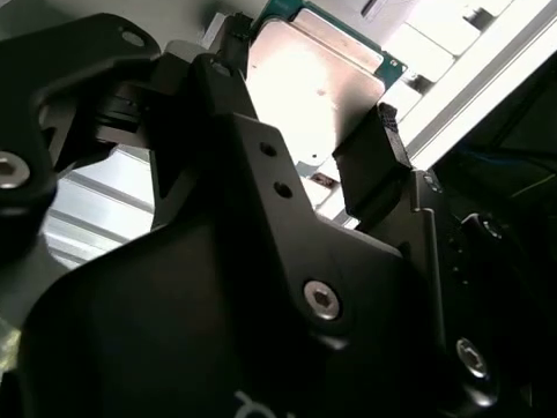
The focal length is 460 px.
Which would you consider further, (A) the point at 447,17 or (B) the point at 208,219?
(A) the point at 447,17

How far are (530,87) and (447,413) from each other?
1.192 metres

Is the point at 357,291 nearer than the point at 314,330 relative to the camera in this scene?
No

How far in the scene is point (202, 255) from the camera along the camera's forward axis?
7.6 cm

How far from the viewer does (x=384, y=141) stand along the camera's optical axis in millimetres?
144

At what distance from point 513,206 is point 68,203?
1363 millimetres

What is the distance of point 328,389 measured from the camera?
6.9 cm

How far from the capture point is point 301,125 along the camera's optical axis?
0.508 feet

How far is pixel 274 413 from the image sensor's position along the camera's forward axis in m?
0.062

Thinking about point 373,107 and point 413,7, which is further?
point 413,7

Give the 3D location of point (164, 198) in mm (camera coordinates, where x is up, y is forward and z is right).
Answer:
(3, 108, -27)

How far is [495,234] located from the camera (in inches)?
4.88

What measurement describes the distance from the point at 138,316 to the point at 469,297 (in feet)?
0.213

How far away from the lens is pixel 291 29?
0.441 feet

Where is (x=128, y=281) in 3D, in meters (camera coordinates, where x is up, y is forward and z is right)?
(-0.010, 0.065, -0.021)

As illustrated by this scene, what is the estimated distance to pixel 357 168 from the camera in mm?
150

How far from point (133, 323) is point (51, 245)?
0.282 meters
